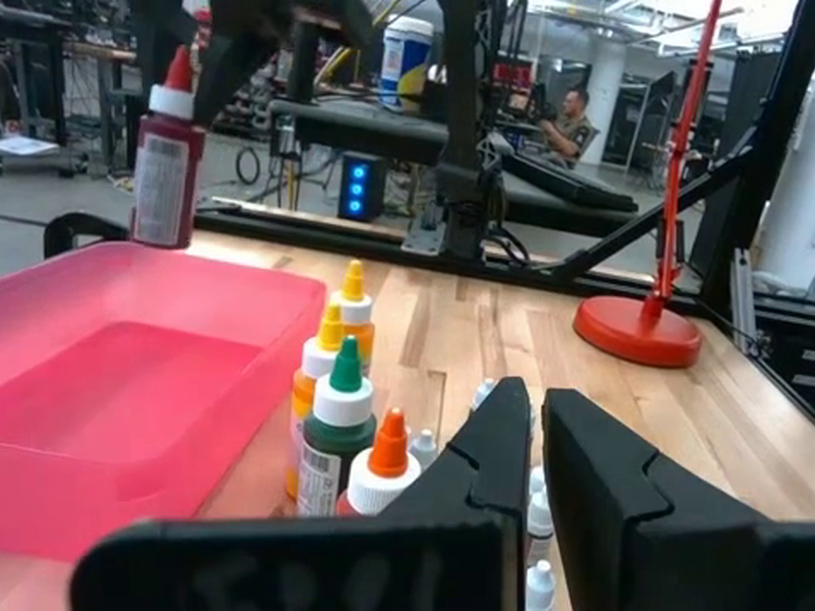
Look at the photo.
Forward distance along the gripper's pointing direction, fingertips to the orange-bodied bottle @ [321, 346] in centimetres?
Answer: 17.1 cm or so.
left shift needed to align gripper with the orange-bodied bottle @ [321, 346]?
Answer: yes
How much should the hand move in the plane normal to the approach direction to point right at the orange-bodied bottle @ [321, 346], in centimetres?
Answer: Move the gripper 10.0 cm to the left and 6.4 cm down.
